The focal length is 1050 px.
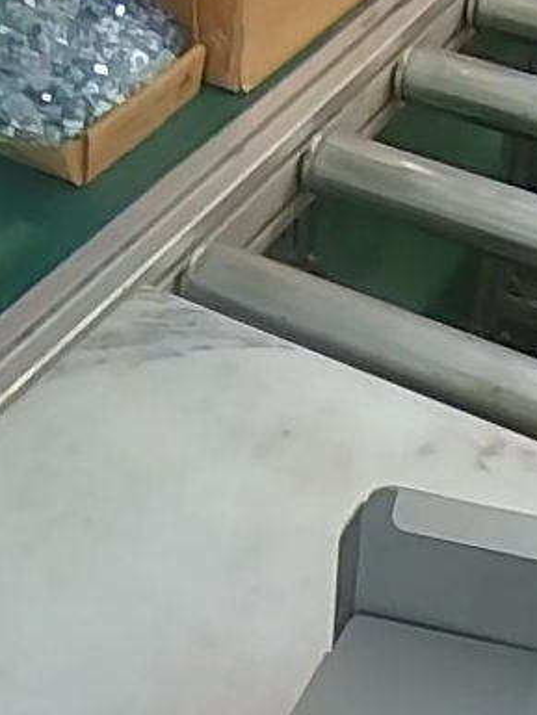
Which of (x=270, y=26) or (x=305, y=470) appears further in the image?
(x=270, y=26)

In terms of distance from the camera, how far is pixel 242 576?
0.46 metres

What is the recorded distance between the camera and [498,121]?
2.656 ft

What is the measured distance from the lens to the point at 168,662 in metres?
0.44

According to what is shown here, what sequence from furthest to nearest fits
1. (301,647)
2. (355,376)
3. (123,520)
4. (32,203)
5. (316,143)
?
(316,143) → (32,203) → (355,376) → (123,520) → (301,647)

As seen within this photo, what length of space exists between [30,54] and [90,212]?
0.332 ft

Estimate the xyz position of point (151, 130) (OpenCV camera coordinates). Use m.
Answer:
(-0.077, -0.151, 0.707)

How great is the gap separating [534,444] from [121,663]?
0.22m

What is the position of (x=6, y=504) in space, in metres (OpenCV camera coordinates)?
(-0.117, 0.066, 0.493)

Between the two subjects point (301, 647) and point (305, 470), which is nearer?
point (301, 647)

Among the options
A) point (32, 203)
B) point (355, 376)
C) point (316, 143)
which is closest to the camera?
point (355, 376)

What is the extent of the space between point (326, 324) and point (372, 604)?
0.29 m

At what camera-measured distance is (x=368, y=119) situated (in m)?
0.83

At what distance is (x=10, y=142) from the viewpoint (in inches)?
25.26

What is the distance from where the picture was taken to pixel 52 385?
0.55 meters

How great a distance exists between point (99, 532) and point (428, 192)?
34.8 cm

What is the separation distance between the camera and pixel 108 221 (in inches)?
25.56

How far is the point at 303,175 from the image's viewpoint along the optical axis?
0.75 metres

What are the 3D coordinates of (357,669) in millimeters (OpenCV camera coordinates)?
(28, 98, 333)

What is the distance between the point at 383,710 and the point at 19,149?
442mm

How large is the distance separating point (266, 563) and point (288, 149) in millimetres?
347

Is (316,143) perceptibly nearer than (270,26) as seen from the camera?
Yes

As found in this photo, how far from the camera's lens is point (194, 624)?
1.462 ft
